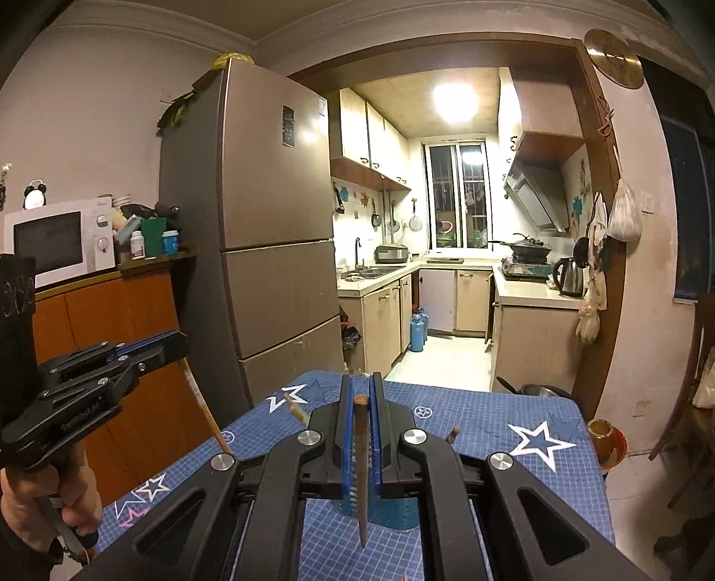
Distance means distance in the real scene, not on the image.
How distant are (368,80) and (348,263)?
5.353ft

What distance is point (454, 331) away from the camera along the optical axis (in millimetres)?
2944

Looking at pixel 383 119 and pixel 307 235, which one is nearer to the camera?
pixel 307 235

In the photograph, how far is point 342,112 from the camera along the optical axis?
66.66 inches

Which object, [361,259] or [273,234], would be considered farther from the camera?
[361,259]

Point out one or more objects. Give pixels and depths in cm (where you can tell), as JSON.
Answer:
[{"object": "holder", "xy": [393, 511], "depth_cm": 28.4}, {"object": "chair", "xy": [694, 350]}, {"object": "orange cabinet", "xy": [115, 312], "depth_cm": 63.8}, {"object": "fridge", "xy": [269, 247], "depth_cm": 91.3}]

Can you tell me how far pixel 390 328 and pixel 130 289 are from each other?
1797 mm

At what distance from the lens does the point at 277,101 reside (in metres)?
0.85

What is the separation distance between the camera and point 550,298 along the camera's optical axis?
121.5cm

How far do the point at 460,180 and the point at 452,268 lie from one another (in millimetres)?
1185

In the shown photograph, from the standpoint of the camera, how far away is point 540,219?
1933mm

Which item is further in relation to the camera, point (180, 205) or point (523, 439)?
point (180, 205)

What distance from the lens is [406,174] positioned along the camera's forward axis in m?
3.04

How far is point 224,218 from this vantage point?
29.76 inches

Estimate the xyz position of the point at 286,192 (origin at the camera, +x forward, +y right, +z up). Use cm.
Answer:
(96.0, -25.4, 35.7)

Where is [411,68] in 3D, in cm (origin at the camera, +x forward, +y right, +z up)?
(118.5, 29.3, 123.2)

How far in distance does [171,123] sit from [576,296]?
2.17 meters

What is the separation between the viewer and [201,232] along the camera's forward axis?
84.1 cm
